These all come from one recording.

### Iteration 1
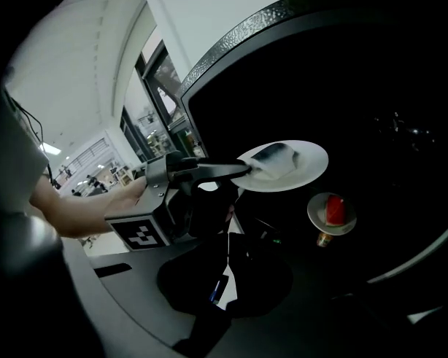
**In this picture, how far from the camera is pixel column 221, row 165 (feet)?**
0.5 ft


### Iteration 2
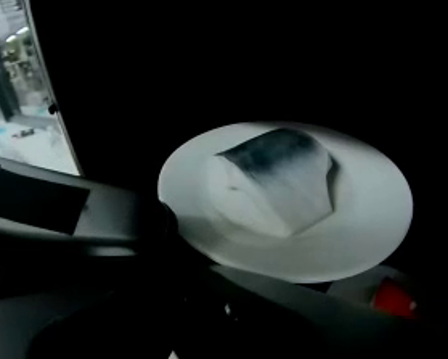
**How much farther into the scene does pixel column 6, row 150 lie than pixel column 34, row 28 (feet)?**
4.3 ft

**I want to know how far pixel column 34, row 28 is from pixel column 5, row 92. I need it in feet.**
9.4 ft

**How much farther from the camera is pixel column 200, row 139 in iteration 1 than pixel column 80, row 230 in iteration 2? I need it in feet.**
0.4 ft

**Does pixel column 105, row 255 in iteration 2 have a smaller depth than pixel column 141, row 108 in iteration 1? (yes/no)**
yes

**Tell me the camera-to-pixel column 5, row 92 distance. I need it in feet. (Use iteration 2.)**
6.0 ft

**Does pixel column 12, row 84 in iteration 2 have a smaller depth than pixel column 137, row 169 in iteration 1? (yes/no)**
no

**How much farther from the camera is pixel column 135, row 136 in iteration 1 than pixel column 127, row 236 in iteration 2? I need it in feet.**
6.6 ft

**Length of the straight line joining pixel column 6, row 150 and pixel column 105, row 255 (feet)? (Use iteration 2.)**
6.8 ft

